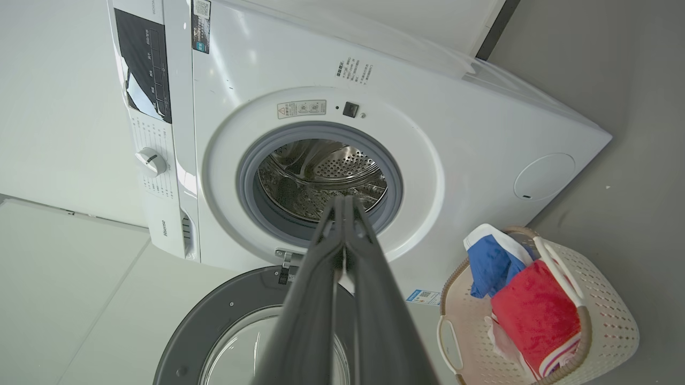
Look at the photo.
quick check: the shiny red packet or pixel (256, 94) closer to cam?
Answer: I can't see the shiny red packet here.
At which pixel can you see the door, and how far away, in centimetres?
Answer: (214, 315), 56 cm
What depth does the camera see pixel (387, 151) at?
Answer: around 49 cm
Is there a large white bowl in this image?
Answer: no
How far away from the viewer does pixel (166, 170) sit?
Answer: around 51 cm
